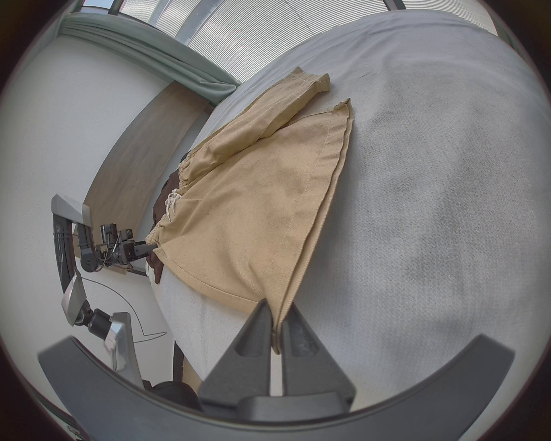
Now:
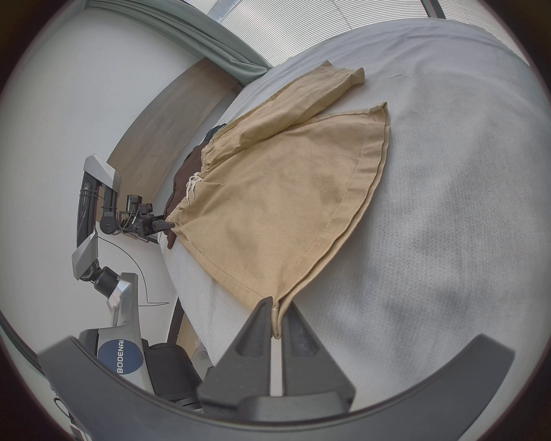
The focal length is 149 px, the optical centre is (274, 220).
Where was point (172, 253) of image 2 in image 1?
[160, 288]
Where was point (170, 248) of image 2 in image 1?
[158, 281]
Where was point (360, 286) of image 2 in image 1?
[350, 326]
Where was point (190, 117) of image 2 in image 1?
[164, 143]
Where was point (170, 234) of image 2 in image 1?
[156, 268]
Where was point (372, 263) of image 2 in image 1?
[361, 300]
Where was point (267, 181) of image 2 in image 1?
[240, 211]
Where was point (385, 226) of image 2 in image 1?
[372, 256]
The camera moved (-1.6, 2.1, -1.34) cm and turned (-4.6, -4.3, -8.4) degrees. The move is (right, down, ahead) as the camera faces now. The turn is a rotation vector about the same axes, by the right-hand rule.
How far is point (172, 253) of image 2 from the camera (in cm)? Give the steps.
Same point in image 1: (160, 288)
Lens distortion: too large to triangulate
Depth ~ 42.1 cm
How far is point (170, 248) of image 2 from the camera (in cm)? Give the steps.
Same point in image 1: (158, 281)
Lens distortion: too large to triangulate
Depth ~ 43.6 cm
